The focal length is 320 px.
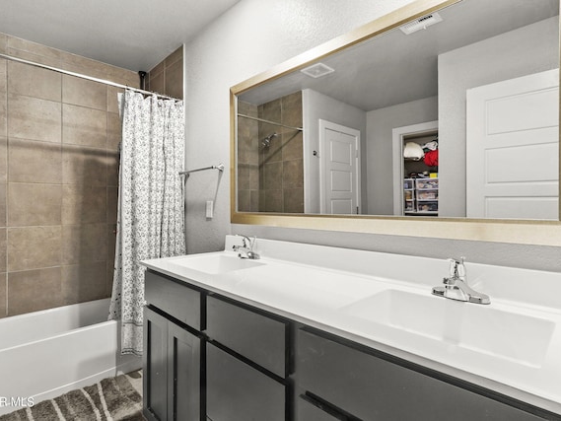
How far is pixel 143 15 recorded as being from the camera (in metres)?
2.07

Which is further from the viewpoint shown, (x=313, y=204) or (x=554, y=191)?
(x=313, y=204)

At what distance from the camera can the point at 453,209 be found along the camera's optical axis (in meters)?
1.09

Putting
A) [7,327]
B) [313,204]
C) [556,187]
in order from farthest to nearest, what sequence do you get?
1. [7,327]
2. [313,204]
3. [556,187]

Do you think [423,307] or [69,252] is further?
[69,252]

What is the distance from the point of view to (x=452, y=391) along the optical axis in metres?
0.58

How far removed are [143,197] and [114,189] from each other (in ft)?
2.88

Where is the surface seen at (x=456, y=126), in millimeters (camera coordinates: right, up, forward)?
(588, 279, 1073)

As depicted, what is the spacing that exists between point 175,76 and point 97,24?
0.59 metres

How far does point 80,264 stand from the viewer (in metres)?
2.62

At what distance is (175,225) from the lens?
2304mm

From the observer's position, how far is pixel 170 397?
1.39m

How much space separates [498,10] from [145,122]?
1.98 m

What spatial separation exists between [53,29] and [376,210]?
2.50m

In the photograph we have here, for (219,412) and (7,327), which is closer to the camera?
(219,412)

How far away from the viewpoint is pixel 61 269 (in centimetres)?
253

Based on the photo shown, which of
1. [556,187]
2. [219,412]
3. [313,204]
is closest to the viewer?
[556,187]

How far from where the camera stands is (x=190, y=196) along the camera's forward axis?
2411 mm

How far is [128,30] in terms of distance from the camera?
7.34 ft

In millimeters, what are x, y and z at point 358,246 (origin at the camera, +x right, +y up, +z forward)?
(332, -155, 1373)

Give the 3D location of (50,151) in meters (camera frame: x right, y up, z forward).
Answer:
(-1.76, 0.45, 2.48)

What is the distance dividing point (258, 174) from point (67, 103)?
1835 mm

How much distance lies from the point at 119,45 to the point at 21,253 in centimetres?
171
